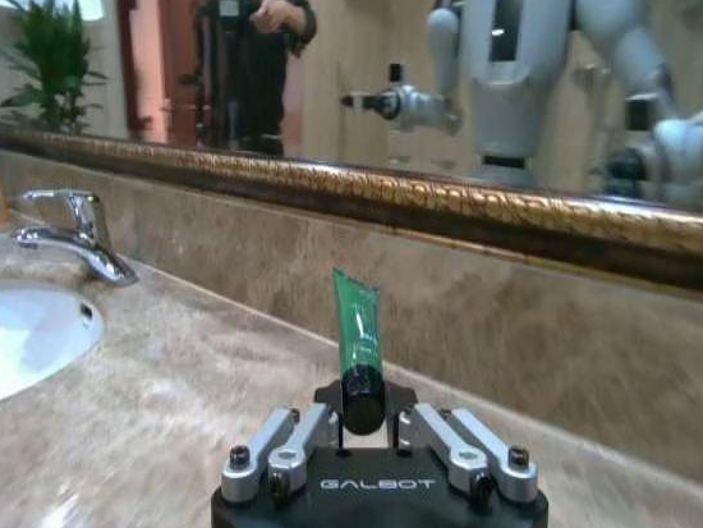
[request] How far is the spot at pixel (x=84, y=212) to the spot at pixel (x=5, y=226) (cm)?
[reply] 51.7
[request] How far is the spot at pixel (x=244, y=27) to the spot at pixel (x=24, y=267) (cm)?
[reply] 110.5
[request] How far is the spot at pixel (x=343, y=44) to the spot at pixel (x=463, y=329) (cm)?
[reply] 224.9
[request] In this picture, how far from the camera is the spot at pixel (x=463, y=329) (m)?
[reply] 0.453
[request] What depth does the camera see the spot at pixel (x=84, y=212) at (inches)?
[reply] 27.9
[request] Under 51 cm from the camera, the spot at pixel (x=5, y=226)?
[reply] nope
